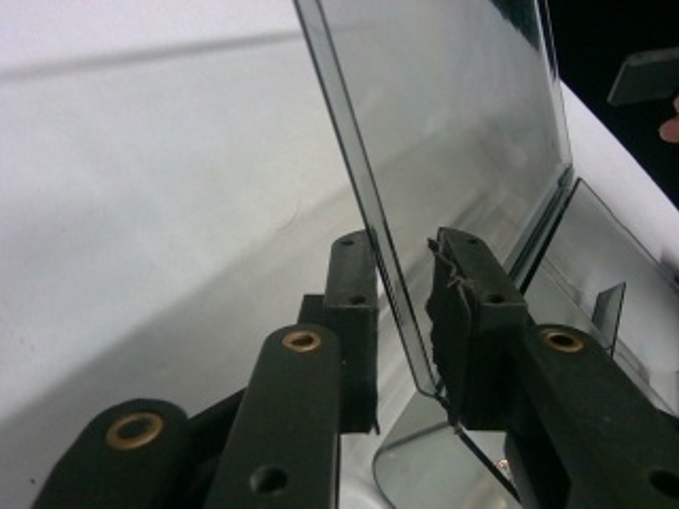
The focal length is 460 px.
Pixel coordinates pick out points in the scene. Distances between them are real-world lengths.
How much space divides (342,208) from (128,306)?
0.093m

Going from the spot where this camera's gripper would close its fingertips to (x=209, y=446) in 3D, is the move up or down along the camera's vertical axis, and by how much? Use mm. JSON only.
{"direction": "down", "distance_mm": 18}

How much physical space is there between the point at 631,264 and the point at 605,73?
1.185ft

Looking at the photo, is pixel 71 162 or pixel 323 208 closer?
pixel 71 162

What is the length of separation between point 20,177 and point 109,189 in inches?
0.85

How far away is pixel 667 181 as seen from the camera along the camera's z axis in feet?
1.567

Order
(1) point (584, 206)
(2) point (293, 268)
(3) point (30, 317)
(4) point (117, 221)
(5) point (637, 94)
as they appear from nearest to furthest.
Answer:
1. (3) point (30, 317)
2. (4) point (117, 221)
3. (2) point (293, 268)
4. (1) point (584, 206)
5. (5) point (637, 94)

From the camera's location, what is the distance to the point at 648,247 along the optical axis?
0.366 m

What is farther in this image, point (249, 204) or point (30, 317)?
point (249, 204)

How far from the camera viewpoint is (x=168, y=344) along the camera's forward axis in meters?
0.125

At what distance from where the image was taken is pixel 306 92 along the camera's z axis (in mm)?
220

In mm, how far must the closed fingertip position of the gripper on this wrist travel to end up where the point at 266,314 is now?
51

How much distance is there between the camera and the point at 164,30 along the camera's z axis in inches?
7.48

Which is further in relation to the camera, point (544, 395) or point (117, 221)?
point (117, 221)

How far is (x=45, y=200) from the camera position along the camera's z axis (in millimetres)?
129

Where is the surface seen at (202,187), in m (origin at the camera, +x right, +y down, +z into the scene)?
(-0.046, -0.023, 0.158)

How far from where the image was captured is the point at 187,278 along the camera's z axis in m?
0.138

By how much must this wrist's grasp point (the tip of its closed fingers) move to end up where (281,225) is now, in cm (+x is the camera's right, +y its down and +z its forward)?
(-3.6, -1.8, 5.5)

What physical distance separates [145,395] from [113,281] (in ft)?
0.106

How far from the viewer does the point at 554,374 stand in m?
0.061

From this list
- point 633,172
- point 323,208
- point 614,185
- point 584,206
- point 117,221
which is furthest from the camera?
point 633,172

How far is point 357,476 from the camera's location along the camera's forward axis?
0.122 m

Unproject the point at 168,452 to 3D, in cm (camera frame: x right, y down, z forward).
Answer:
(-1.9, 2.3, 5.3)

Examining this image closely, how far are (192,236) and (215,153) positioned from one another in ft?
0.126

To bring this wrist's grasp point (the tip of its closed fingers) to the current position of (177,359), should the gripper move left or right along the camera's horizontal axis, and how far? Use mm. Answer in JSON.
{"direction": "left", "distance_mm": 58}

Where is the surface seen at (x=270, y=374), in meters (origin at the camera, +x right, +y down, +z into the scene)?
(-0.009, 0.016, 0.062)

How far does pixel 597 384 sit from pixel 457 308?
2.6 cm
